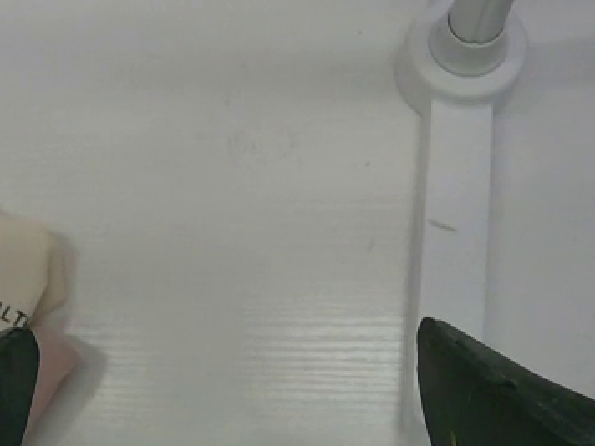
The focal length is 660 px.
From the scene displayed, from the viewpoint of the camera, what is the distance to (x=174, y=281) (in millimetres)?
308

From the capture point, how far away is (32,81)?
1.111ft

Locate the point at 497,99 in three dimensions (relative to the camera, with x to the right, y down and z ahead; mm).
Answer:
(93, -57, 319)

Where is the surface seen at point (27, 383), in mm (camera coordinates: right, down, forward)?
(-59, 35, 137)

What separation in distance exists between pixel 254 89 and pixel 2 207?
0.458 ft

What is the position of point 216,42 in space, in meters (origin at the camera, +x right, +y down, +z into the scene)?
(-0.043, -0.094, 0.346)

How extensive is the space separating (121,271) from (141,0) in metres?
0.149

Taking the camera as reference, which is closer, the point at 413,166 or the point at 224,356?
the point at 224,356

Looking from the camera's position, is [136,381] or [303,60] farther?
[303,60]

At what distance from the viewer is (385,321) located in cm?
30.4

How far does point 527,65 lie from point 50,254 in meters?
0.252

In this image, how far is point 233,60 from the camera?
34.3 cm

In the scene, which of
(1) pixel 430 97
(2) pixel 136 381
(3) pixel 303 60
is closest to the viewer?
(2) pixel 136 381

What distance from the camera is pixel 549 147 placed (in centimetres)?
33.1

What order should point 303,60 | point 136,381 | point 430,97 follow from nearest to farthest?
point 136,381, point 430,97, point 303,60

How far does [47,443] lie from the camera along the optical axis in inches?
11.21

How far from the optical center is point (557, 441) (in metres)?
0.083

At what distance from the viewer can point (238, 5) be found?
1.158 ft

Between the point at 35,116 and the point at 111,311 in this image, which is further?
the point at 35,116

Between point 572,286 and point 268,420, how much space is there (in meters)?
0.152

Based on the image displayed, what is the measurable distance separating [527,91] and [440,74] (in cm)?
5.5

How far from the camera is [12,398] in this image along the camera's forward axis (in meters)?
0.128
